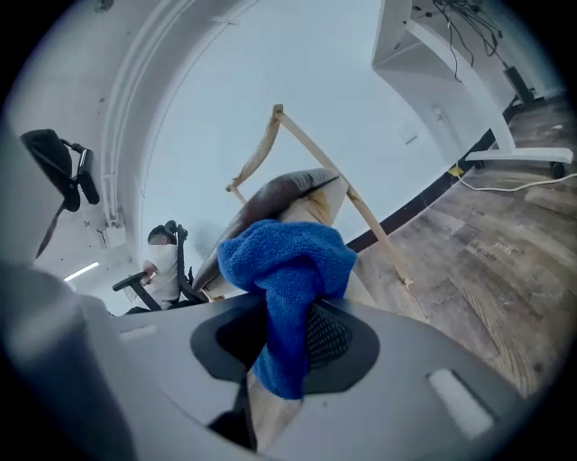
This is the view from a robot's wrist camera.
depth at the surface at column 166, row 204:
1234 mm
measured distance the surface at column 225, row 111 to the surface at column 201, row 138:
299 mm
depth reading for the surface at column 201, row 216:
1080 mm
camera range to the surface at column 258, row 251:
84 mm
